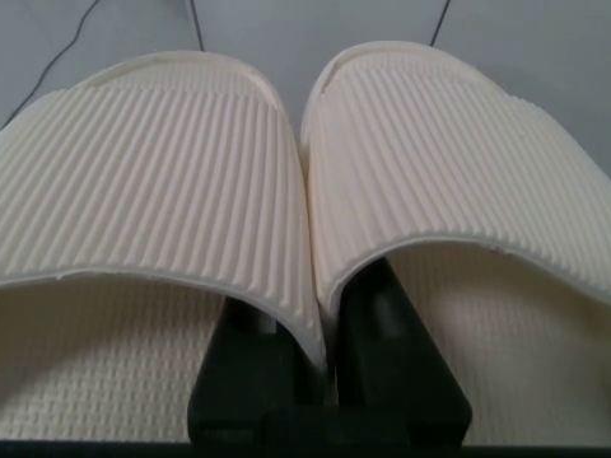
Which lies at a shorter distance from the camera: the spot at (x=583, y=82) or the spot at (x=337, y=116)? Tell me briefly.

The spot at (x=337, y=116) is closer to the camera.

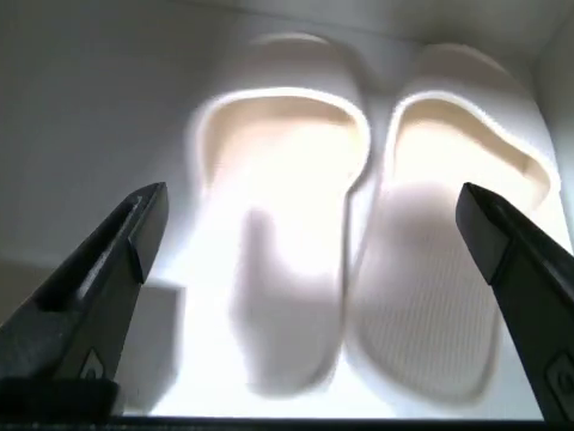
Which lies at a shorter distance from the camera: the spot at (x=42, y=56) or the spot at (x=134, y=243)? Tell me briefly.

The spot at (x=134, y=243) is closer to the camera.

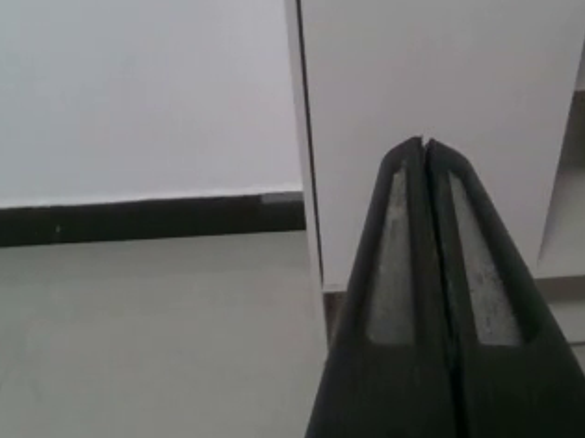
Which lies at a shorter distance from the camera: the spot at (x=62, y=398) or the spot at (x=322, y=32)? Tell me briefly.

The spot at (x=322, y=32) is closer to the camera.

